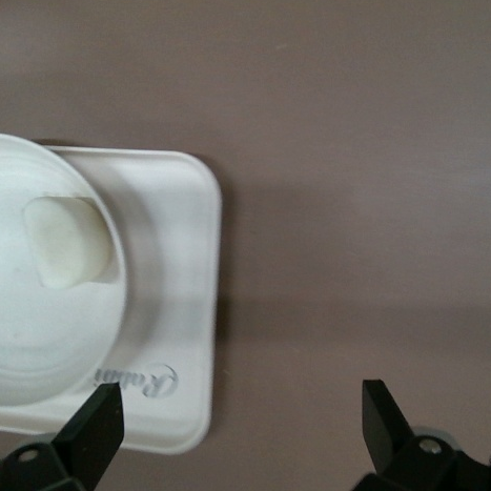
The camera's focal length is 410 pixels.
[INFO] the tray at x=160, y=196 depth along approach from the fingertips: 14 cm
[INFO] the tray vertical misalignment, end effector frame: Up 8 cm
